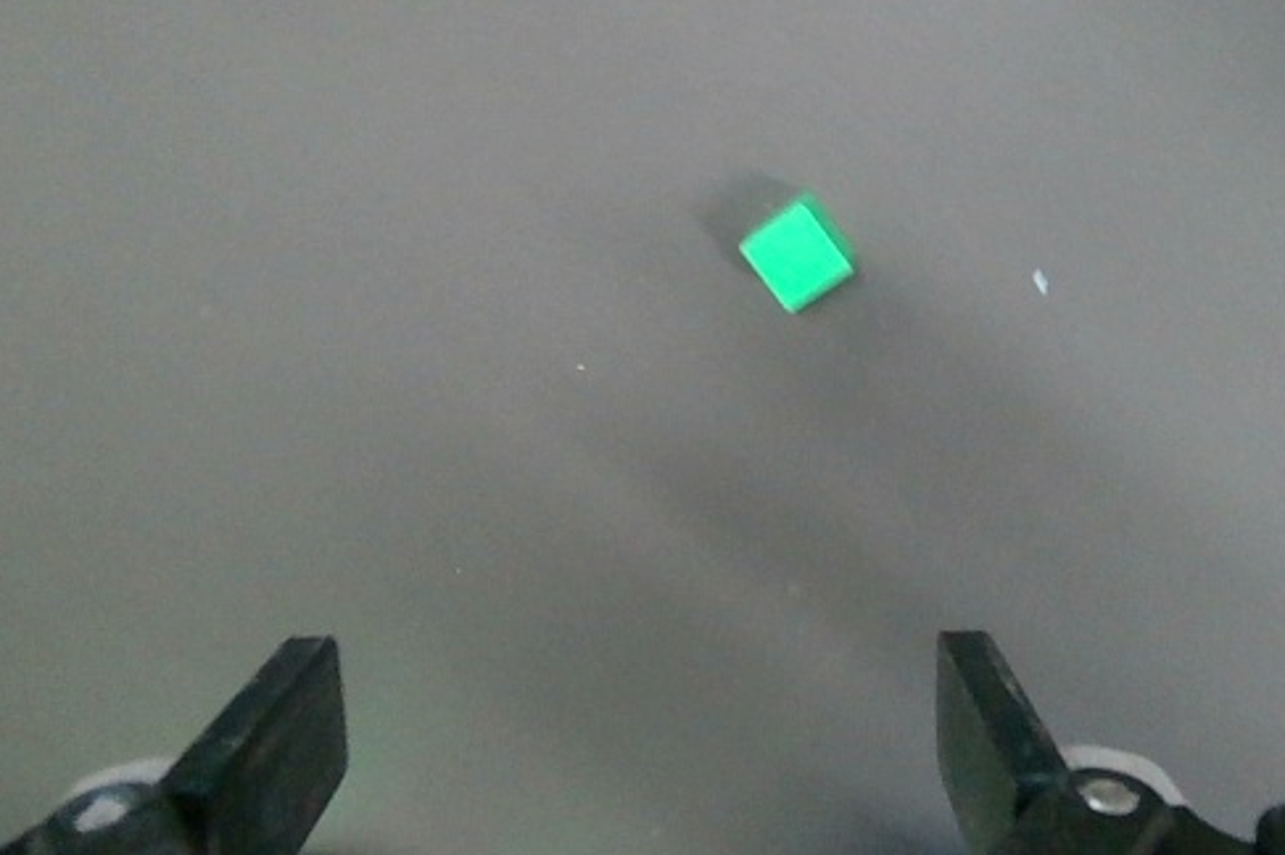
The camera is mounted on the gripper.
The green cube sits 46.5 centimeters from the camera.
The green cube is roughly 4.1 centimeters across.
